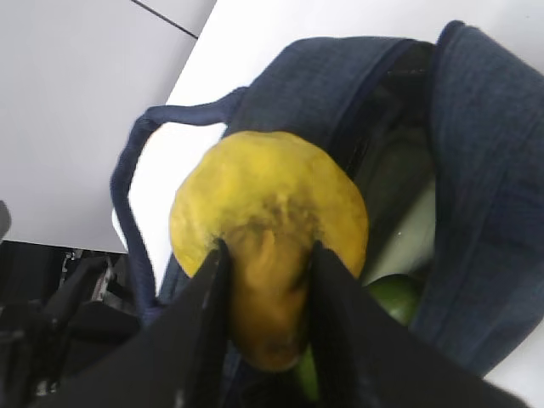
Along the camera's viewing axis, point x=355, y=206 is 0.137 m out.
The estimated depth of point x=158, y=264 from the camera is 0.595 m.
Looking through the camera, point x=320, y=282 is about 0.100 m away.
